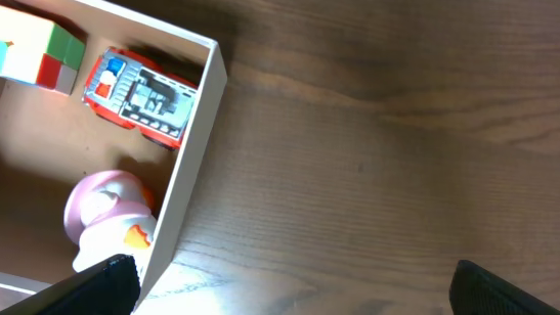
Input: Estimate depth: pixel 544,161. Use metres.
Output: 0.345
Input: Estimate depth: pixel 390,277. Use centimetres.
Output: 33.1
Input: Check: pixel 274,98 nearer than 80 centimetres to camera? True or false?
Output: True
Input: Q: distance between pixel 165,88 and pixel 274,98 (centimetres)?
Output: 10.6
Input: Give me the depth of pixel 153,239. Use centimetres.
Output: 21.6
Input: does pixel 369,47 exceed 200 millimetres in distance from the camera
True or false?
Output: True
